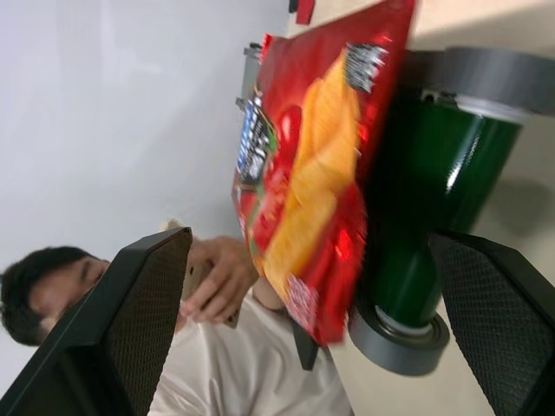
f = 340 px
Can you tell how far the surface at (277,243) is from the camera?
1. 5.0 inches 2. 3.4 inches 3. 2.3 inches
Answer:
1.
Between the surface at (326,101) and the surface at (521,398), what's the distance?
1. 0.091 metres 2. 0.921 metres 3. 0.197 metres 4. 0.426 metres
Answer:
1.
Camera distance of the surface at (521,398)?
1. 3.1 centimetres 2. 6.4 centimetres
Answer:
2.
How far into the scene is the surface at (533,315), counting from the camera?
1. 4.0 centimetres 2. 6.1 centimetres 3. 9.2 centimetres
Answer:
2.
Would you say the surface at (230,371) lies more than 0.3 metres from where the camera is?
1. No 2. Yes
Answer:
2.
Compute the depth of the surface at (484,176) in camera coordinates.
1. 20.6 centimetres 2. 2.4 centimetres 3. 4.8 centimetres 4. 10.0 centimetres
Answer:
4.
